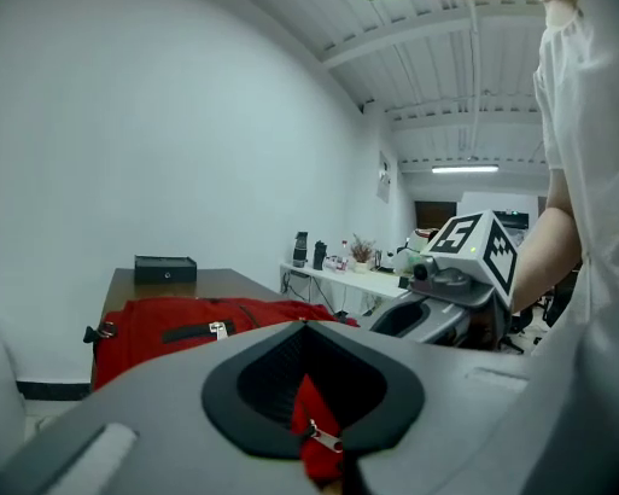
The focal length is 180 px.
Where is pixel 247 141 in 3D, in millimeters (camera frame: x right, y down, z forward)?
(-349, -607, 910)

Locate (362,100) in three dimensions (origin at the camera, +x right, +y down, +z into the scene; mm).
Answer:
(708, -1853, 1880)

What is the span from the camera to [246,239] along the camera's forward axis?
1027 millimetres

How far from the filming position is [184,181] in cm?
70.1

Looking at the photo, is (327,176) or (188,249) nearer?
(188,249)

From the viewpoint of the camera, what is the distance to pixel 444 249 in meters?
0.165

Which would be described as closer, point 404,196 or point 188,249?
point 188,249

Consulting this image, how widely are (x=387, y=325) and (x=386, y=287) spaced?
2.865 feet

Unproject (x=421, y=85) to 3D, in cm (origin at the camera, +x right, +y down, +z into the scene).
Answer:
(128.4, -176.2, 140.9)

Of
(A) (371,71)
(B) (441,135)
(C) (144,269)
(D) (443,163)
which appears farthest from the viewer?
(D) (443,163)

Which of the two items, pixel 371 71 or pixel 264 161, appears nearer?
pixel 264 161

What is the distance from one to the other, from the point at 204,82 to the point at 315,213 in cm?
116.4

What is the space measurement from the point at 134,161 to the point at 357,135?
2.111 meters

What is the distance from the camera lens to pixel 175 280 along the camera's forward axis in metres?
0.588

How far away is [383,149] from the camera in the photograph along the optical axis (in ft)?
6.457

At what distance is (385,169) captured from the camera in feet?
6.836

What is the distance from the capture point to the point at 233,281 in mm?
761

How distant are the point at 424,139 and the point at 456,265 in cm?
340.9

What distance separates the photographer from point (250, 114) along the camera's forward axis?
876 mm

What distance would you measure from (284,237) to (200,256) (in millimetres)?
574

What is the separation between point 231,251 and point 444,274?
0.984 meters

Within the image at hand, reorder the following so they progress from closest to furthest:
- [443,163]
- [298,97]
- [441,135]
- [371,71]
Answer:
1. [298,97]
2. [371,71]
3. [441,135]
4. [443,163]

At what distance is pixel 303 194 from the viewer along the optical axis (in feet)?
4.367
